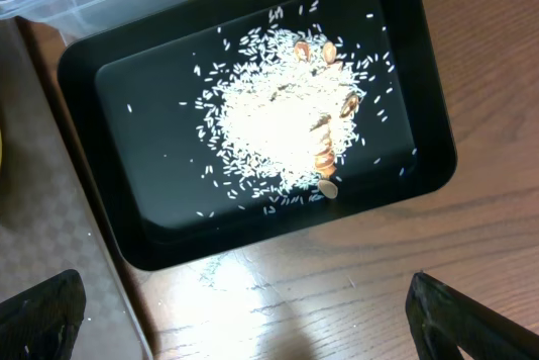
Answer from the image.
- left or right from the fingertips to the rice at (275, 132): Right
- the rice at (275, 132) forward separation from the jaw tips along the approach axis: 8.0 in
